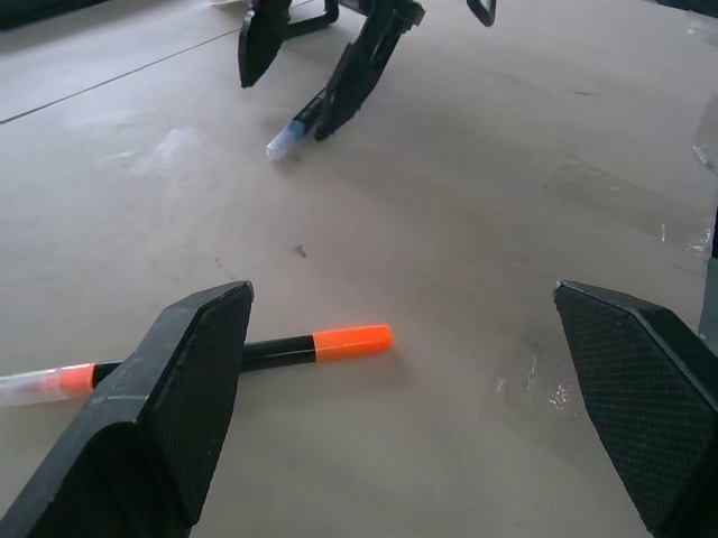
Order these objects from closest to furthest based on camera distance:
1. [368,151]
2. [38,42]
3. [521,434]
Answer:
[521,434] < [368,151] < [38,42]

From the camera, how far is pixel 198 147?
254mm

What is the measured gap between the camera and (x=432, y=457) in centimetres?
14.9

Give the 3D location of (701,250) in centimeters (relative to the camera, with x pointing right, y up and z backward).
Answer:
(17.9, 1.0, -22.9)

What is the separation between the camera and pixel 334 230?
0.218m

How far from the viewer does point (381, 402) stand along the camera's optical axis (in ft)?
0.529

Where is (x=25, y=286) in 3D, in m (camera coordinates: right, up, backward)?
(-0.137, -0.007, -0.180)

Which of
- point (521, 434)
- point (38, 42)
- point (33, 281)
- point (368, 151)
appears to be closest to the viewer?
point (521, 434)

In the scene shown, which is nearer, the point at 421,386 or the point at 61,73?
the point at 421,386

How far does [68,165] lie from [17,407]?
0.139 meters

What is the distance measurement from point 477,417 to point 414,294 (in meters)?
0.059

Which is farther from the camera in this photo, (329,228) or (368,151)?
(368,151)

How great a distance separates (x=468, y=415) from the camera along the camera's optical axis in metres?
0.160

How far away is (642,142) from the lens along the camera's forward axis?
0.296 meters

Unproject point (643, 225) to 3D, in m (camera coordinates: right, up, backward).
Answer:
(0.154, 0.024, -0.239)

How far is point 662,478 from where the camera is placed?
65 mm

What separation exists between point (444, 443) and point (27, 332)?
0.525 ft

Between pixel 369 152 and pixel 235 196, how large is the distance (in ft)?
0.276

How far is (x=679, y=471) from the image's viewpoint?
0.203ft

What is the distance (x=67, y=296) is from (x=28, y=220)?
57 mm

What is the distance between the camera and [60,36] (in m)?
0.333

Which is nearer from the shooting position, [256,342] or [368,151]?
[256,342]

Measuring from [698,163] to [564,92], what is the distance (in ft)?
0.344
